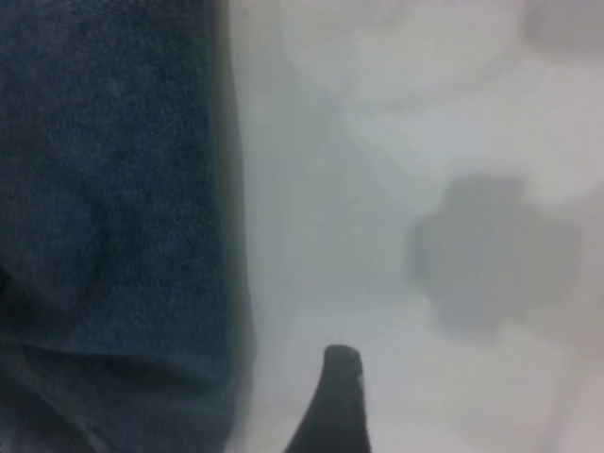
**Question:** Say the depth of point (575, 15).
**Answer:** 0.183 meters

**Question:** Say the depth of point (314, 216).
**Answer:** 0.226 meters

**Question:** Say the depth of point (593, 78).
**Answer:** 0.186 meters

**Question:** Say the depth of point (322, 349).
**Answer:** 0.242 meters

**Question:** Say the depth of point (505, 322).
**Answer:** 0.216 meters

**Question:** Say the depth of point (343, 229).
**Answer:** 0.224 meters

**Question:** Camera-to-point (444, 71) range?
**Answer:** 0.199 meters

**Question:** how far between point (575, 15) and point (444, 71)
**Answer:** 0.042 meters

